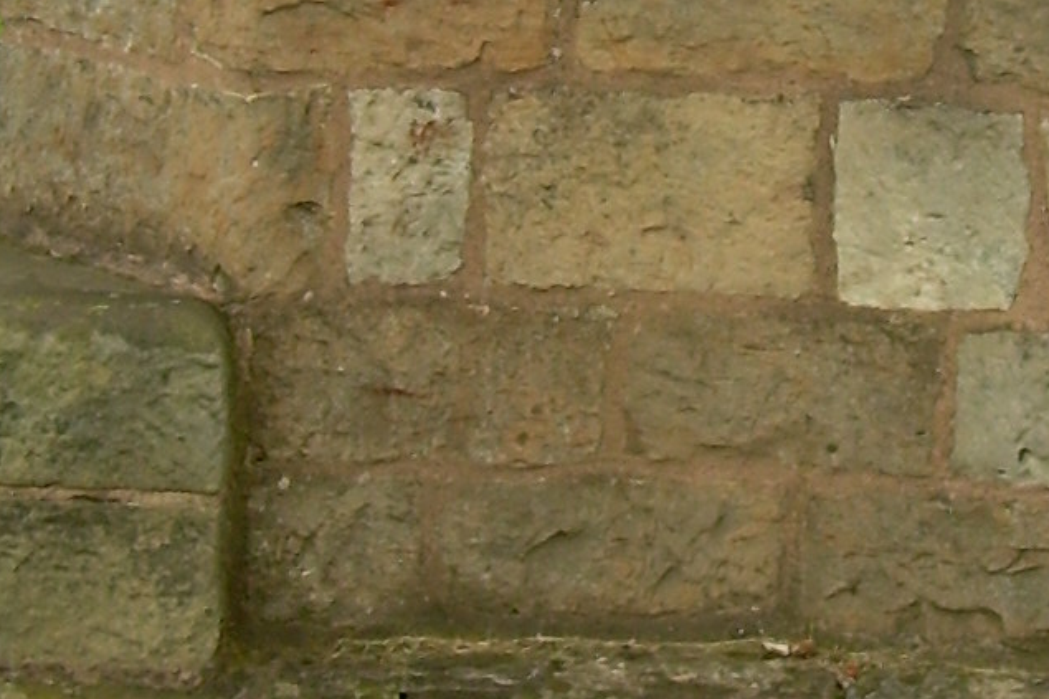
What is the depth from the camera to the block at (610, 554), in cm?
429.2
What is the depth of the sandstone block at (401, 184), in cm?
459.8
